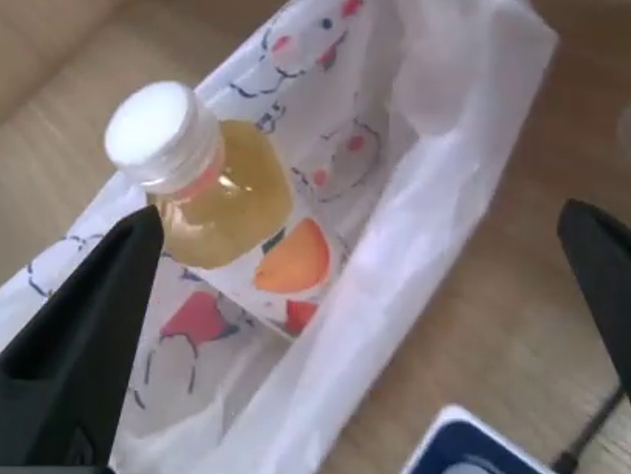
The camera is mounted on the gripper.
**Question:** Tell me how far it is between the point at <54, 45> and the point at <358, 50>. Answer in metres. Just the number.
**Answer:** 0.481

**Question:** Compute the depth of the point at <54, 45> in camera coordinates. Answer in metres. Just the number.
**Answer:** 0.583

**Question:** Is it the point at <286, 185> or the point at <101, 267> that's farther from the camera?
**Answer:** point at <286, 185>

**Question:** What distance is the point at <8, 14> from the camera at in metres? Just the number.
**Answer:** 0.543

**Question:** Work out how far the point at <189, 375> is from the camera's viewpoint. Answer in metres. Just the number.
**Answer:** 0.290

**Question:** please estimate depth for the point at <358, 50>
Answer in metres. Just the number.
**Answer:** 0.247

